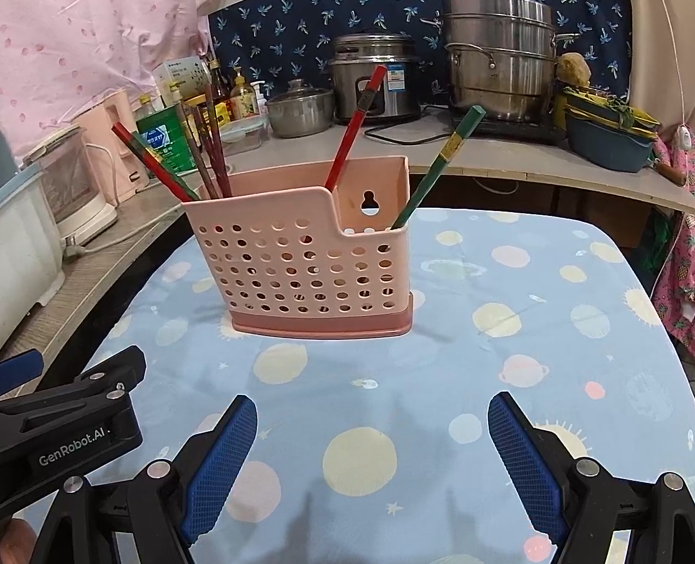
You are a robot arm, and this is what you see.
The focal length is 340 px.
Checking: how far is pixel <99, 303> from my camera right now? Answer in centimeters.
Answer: 38.6 cm.
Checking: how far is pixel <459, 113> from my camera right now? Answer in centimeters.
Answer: 71.9 cm.
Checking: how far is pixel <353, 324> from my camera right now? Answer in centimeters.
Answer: 30.0 cm.
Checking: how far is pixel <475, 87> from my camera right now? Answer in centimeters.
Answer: 63.0 cm.
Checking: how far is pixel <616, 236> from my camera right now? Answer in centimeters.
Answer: 61.4 cm.
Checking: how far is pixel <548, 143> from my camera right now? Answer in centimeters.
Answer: 65.0 cm.
